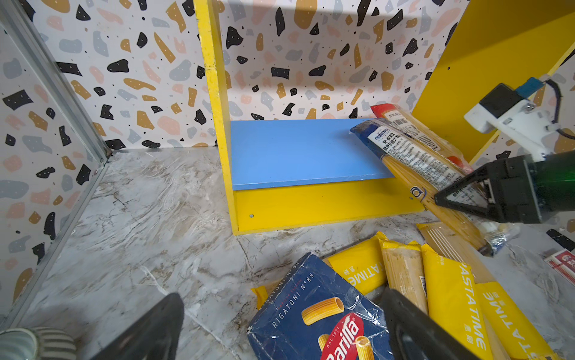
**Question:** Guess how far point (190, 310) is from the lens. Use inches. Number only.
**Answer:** 13.4

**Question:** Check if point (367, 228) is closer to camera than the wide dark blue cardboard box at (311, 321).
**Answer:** No.

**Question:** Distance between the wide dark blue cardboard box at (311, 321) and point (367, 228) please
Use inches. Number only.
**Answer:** 10.9

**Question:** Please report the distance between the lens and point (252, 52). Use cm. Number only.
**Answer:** 51.5

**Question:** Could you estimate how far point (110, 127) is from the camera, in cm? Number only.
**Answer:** 56.4

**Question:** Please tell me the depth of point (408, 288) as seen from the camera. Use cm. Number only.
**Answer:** 33.6

